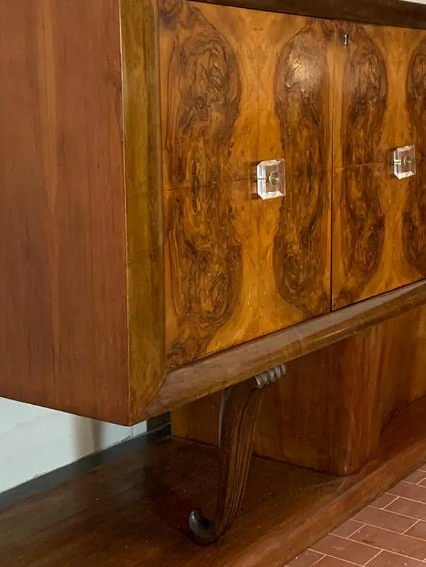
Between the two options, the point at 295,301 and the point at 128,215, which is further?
the point at 295,301

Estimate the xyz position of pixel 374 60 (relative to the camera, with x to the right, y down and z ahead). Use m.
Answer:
(0.28, -0.39, 1.68)

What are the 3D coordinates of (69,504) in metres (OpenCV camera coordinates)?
(-0.26, 0.41, 1.80)

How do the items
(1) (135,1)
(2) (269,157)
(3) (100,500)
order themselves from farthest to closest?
1. (3) (100,500)
2. (2) (269,157)
3. (1) (135,1)

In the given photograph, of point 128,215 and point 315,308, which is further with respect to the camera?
point 315,308

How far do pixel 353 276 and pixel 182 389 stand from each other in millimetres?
498

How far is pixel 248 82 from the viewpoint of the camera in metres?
1.40

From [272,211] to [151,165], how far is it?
0.99 ft

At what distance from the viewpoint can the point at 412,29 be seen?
1.78 metres

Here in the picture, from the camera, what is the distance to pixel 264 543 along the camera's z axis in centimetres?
165

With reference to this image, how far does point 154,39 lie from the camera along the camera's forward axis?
3.99 ft

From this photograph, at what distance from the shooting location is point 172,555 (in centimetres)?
161

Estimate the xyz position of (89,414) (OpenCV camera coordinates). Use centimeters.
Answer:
(-16, 17, 130)

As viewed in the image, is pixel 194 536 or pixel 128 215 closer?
pixel 128 215

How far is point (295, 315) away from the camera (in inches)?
61.7

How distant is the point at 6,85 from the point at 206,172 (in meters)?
0.29

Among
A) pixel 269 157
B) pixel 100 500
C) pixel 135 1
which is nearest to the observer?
pixel 135 1

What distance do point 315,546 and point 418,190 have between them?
0.70 meters

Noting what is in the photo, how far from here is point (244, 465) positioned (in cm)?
164

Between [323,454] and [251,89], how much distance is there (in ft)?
2.75

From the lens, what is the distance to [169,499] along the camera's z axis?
1.81 meters

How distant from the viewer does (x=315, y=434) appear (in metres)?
1.94

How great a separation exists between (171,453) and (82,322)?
2.71ft
